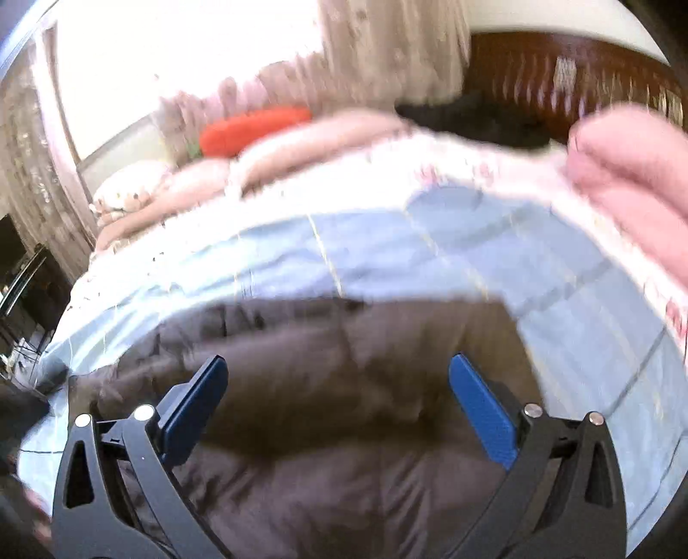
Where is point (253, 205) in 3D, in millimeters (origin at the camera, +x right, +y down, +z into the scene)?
(-233, -201, 661)

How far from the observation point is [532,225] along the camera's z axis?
37.2 centimetres

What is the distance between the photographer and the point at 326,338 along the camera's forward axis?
0.194m

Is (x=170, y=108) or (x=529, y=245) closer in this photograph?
(x=529, y=245)

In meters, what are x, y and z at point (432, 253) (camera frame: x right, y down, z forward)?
(0.137, -0.041, 0.379)

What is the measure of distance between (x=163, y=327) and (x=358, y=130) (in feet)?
2.950

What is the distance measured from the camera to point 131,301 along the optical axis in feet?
1.419

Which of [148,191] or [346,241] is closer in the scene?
[346,241]

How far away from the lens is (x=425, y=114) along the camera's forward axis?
0.802m

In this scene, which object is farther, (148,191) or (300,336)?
(148,191)

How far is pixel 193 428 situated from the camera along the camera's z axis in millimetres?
71

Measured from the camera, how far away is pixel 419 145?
0.767m

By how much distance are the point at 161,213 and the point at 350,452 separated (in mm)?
965

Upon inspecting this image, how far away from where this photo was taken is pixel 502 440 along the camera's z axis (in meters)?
0.060

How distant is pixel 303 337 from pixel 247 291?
24.5 centimetres

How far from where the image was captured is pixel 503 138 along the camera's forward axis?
64.1cm

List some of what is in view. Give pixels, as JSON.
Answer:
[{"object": "rolled pink blanket", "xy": [632, 172]}]

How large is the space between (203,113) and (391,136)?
82.6 centimetres
